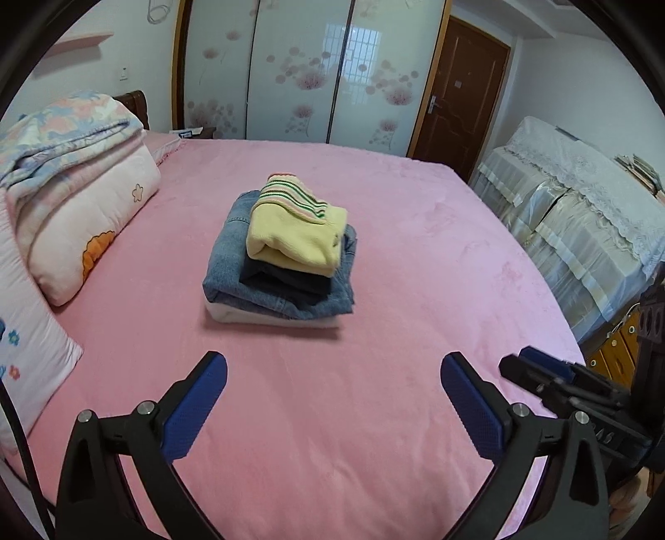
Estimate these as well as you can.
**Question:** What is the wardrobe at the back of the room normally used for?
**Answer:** It is normally used for storing clothes and other belongings.

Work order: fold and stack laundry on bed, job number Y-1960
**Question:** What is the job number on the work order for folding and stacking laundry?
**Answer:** The job number is Y-1960.

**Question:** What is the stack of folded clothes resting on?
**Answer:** The pink bed cover

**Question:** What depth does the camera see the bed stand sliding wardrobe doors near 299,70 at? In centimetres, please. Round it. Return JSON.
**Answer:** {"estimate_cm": 145}

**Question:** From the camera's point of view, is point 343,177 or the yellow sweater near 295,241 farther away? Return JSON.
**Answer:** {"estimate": "point 343,177"}

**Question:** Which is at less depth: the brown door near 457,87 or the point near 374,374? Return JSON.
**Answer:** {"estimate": "point near 374,374"}

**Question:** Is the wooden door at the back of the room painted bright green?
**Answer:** No, it is brown.

